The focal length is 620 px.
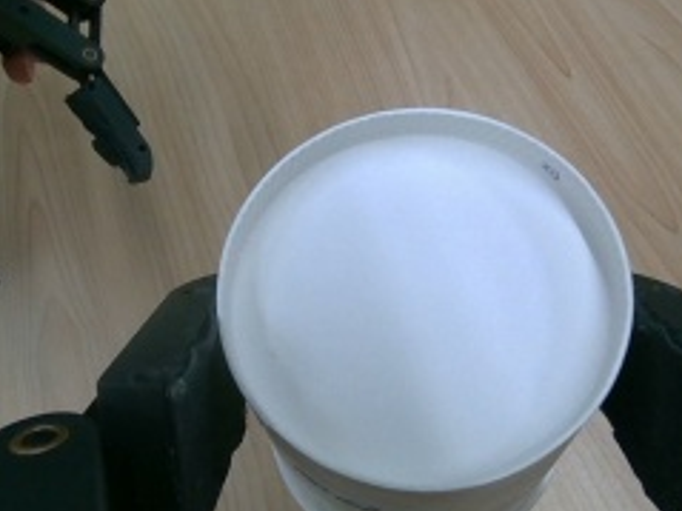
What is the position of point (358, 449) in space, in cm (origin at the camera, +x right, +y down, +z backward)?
(0.2, 2.2, -7.1)

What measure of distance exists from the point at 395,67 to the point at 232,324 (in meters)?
0.282

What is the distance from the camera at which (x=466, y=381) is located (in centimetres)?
7.4

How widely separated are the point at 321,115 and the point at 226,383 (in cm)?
26.2

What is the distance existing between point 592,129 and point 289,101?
156 millimetres

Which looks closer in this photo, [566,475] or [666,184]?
[566,475]

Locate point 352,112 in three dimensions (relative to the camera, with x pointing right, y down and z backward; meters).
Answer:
(0.006, -0.074, -0.326)

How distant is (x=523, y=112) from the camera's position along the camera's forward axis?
1.025 ft

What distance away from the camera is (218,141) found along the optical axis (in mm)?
330

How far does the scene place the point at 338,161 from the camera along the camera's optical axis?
0.089m

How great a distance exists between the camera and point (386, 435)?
0.071 metres

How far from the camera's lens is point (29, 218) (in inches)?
12.84

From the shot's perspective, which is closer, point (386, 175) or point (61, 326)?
point (386, 175)

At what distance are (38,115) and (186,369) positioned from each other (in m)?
0.333

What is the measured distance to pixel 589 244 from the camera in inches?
3.16

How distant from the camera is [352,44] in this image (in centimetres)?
34.6

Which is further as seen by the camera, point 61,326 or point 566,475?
point 61,326
